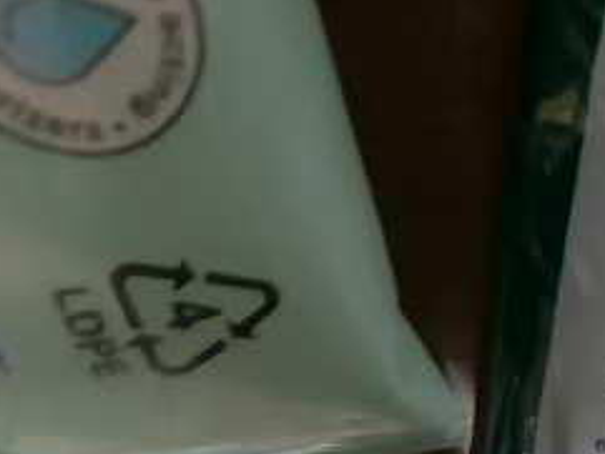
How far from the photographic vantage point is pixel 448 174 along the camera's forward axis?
0.068 m

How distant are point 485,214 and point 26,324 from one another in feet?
0.121

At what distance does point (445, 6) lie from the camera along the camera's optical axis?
0.063 meters

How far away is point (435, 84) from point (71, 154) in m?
0.027

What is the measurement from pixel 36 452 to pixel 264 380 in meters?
0.020

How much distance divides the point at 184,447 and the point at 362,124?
3.1 centimetres

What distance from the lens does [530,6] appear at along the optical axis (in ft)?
0.194

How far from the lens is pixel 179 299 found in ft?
0.214

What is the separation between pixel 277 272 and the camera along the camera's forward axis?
6.3 centimetres

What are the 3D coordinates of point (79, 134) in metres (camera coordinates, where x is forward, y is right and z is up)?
(0.060, -0.014, 0.006)

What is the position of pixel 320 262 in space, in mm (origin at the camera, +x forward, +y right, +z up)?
(63, 2, -3)

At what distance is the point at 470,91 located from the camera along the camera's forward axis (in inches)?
2.55

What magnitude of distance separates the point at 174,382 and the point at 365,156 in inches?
0.93

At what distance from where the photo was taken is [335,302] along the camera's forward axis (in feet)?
0.211

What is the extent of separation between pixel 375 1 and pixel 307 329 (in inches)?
1.01

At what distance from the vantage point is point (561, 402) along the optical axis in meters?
0.073

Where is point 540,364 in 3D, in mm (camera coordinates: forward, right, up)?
(72, 22, -13)

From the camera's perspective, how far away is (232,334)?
2.61 inches
